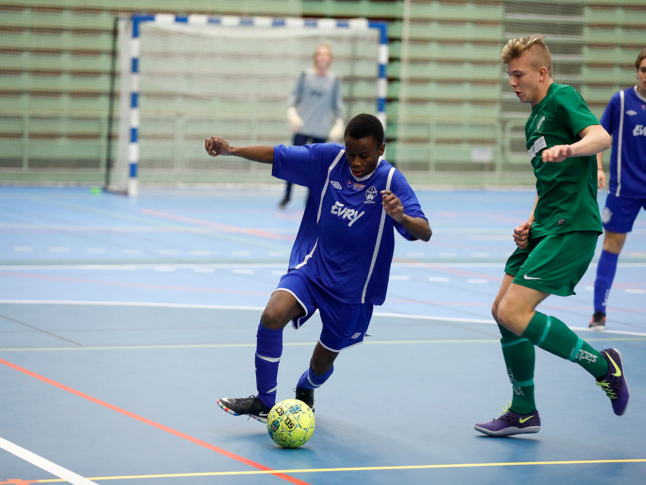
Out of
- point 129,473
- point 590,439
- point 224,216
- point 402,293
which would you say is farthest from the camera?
point 224,216

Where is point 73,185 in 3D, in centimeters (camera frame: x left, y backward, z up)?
(469, -3527, 108)

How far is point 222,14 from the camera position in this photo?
3671 cm

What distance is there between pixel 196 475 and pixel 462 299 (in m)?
8.76

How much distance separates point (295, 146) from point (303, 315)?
902 millimetres

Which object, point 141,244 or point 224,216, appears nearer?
point 141,244

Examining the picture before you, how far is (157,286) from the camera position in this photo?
16089 mm

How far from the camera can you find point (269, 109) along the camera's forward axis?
120 ft

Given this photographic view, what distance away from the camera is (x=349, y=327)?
343 inches

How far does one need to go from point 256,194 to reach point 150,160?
208 cm

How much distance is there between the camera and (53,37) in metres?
34.9

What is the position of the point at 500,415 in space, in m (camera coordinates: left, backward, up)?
(-0.82, -8.64, -0.80)

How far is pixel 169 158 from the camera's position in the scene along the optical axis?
115ft

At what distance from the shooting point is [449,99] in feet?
130

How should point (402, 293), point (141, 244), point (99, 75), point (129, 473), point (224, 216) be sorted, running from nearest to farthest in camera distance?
point (129, 473) → point (402, 293) → point (141, 244) → point (224, 216) → point (99, 75)

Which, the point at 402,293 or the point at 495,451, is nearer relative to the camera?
the point at 495,451

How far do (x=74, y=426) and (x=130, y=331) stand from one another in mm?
4189

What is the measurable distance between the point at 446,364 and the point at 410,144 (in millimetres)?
27834

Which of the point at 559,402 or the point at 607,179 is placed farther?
the point at 607,179

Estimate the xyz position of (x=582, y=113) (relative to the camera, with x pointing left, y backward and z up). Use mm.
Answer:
(-1143, -8269, 569)

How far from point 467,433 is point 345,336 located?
72 cm

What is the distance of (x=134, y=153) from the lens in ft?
99.3

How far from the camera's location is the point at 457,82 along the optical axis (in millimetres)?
39572
